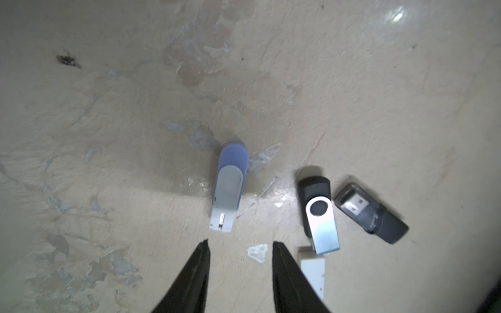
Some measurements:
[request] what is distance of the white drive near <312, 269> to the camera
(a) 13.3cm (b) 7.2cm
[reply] a
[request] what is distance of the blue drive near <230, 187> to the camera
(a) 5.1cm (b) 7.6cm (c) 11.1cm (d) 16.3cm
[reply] c
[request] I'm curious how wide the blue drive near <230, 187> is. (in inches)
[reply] 0.7in
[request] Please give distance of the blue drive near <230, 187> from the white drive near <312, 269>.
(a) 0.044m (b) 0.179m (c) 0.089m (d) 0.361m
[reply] c
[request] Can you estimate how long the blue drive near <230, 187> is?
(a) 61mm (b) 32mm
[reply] a
